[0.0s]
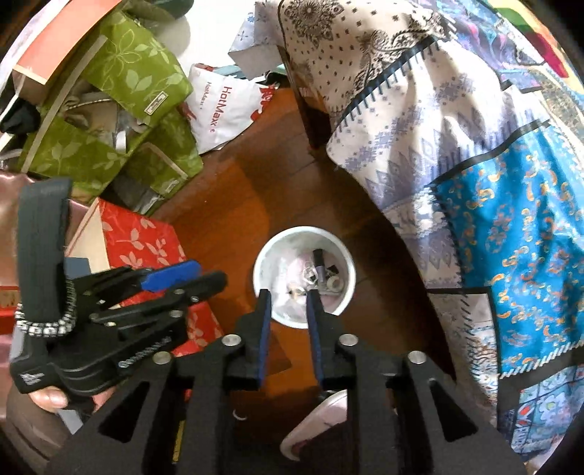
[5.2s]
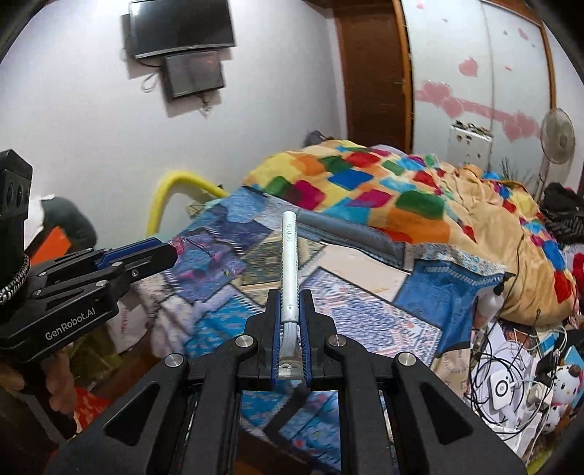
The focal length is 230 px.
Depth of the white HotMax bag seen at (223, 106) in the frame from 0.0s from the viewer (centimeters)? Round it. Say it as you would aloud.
sixty-one centimetres

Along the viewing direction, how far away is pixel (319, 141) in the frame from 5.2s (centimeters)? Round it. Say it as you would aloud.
two hundred five centimetres

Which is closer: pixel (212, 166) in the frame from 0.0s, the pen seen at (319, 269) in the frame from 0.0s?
the pen seen at (319, 269) in the frame from 0.0s

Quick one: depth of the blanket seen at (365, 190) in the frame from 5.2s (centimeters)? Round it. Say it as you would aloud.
seventy-four centimetres

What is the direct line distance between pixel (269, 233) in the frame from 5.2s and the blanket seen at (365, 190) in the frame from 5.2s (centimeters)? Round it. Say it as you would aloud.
thirty-seven centimetres

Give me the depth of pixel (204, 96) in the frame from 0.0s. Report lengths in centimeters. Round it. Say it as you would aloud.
fifty-seven centimetres

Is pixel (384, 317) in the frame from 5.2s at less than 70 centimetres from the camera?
yes

